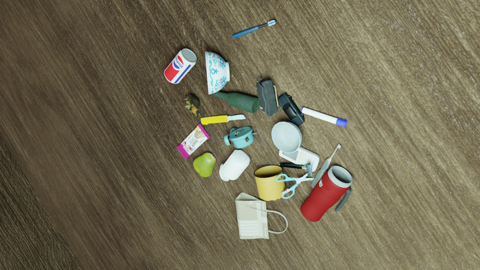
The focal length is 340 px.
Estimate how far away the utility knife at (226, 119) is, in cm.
127.7
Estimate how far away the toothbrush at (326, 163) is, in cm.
109.7
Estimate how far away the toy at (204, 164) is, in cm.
138.1
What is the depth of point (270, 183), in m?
1.142
